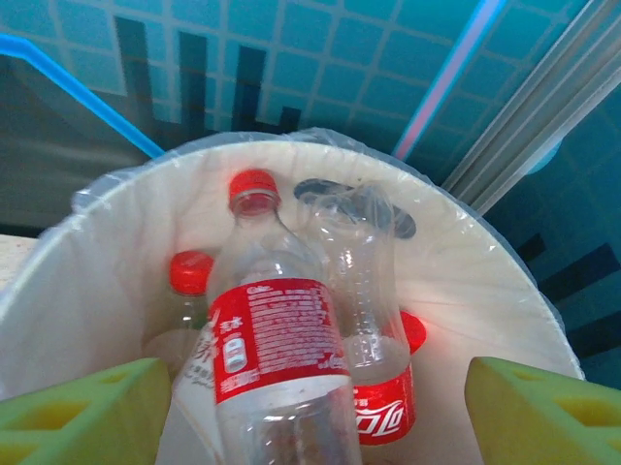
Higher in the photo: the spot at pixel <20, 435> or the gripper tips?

the gripper tips

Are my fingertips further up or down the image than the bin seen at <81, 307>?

down

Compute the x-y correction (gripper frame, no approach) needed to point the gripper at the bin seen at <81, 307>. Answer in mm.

left by 110, down by 36

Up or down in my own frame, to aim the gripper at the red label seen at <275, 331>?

down

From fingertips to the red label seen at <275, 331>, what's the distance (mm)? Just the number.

72

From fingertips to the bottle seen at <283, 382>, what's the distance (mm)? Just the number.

65

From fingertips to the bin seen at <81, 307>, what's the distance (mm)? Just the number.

138

